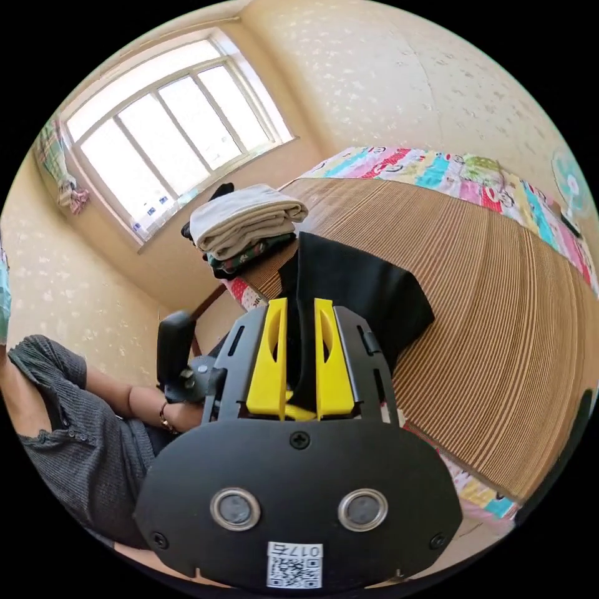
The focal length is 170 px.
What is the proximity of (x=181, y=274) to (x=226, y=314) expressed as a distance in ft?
1.938

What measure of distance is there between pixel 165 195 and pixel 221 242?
4.370 ft

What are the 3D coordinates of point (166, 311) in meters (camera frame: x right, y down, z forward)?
(-1.329, 0.060, 1.460)

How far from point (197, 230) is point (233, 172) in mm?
1239

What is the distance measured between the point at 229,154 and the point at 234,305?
1.480 metres

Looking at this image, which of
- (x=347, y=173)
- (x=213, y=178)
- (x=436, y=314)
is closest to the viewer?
(x=436, y=314)

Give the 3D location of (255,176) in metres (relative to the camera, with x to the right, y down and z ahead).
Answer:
(-0.399, -1.176, 1.310)

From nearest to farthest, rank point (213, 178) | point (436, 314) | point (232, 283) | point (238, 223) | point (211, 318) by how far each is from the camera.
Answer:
point (436, 314) → point (238, 223) → point (232, 283) → point (213, 178) → point (211, 318)

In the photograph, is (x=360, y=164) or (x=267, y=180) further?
(x=267, y=180)

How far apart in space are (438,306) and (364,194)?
59.3 centimetres

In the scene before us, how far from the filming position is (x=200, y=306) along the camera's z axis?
5.644 feet

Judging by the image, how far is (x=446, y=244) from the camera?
0.363 metres

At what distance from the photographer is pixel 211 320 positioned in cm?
165.2

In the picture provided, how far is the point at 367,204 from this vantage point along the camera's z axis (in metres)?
0.588

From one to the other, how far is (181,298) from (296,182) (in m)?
1.506

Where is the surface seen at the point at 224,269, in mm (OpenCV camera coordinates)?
(-254, -121, 554)

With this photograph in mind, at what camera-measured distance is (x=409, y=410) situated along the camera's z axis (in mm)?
223

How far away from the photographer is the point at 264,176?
1347 millimetres

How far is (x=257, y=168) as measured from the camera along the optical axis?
4.188 feet

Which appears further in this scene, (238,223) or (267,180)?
(267,180)

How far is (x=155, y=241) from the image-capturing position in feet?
3.723

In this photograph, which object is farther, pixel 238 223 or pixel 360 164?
pixel 360 164

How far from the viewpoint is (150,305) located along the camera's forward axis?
1.238m
